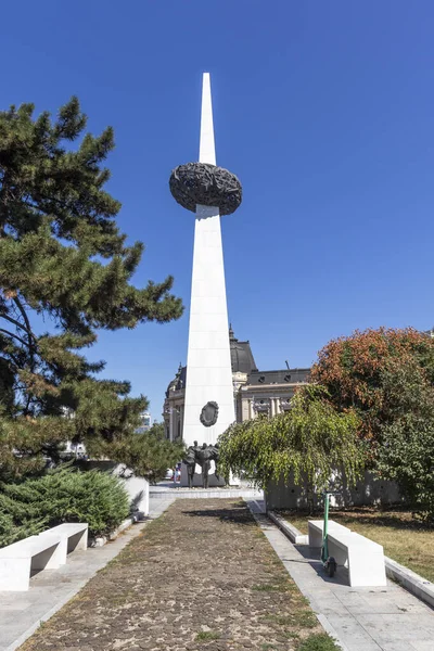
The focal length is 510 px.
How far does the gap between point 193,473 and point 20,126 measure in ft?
58.5

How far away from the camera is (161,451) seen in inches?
497

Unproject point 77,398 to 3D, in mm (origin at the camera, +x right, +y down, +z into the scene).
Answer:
(-3113, 1635, 11414)

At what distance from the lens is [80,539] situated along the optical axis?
1063 centimetres

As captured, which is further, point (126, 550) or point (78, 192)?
point (78, 192)

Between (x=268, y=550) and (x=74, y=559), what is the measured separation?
3746 millimetres

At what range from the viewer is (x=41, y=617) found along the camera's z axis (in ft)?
19.4

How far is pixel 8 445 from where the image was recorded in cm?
994

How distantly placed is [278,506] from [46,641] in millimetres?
12514

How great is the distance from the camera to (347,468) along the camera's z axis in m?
14.2

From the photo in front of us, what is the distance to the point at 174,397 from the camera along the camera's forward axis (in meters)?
64.6

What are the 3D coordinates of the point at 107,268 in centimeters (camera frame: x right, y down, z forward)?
(-240, -125, 1125)

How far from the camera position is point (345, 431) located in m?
13.6

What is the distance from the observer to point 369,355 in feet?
61.0

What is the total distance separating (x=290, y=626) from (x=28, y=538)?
16.7 ft

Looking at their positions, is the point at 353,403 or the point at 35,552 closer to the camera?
the point at 35,552

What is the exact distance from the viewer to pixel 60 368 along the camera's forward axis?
12.2m

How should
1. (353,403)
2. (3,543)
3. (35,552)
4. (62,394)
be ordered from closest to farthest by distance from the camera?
(35,552)
(3,543)
(62,394)
(353,403)

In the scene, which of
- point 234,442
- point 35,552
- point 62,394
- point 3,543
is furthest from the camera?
point 234,442

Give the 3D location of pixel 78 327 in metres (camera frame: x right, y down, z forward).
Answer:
(-3.48, 0.04, 12.87)

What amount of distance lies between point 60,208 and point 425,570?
11.9 m

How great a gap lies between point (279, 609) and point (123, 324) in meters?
8.17

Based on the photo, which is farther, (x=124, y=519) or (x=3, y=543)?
(x=124, y=519)
